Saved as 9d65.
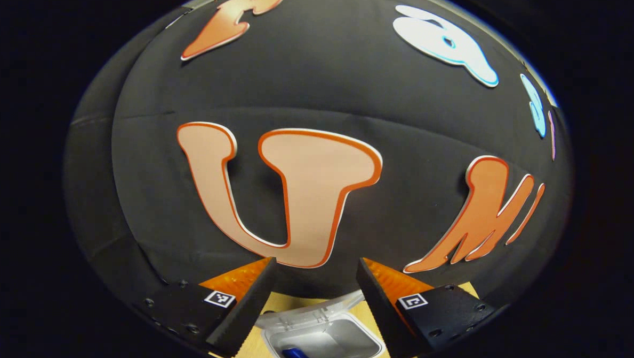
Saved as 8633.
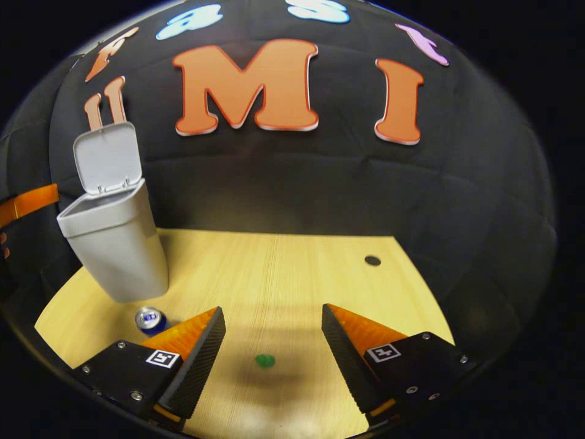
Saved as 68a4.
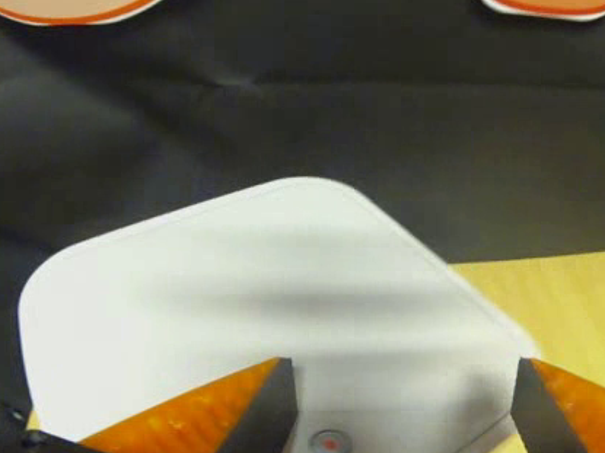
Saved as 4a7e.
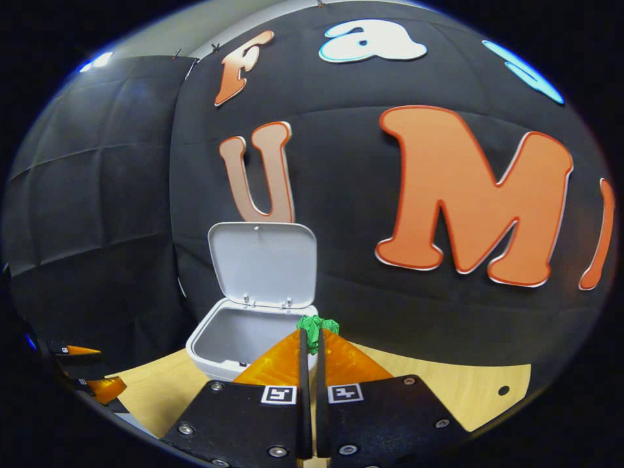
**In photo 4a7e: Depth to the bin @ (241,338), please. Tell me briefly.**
Estimated at 0.443 metres.

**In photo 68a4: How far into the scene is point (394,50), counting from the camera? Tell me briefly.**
Somewhere near 0.315 metres.

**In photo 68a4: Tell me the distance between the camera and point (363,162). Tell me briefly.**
0.413 metres, roughly.

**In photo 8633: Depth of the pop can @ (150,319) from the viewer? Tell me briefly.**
0.197 metres from the camera.

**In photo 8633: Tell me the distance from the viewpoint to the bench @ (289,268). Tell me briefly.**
About 0.505 metres from the camera.

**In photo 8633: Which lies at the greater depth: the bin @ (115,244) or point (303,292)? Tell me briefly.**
Probably point (303,292).

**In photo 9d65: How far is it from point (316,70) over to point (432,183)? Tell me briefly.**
Approximately 0.258 metres.

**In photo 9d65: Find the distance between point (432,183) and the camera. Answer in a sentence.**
It's roughly 0.224 metres from the lens.

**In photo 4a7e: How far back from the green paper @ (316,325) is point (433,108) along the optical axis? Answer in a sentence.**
The gap is 0.077 metres.

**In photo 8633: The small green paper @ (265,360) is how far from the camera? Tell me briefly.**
About 0.255 metres.

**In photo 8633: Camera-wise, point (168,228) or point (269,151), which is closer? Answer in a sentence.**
I'd say point (269,151).

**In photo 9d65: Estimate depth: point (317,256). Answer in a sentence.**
It's roughly 0.280 metres from the lens.

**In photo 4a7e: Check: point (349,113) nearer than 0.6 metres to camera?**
Yes.

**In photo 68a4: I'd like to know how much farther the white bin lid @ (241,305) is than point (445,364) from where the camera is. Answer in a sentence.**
The white bin lid @ (241,305) is 0.036 metres farther back.

